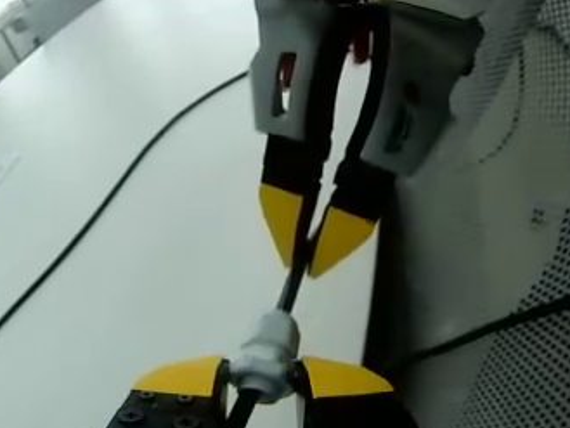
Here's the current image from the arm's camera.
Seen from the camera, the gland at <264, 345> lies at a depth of 11.8 centimeters.
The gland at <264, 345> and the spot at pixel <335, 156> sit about 25.1 centimeters from each other.
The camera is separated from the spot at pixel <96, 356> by 25.4 centimeters.
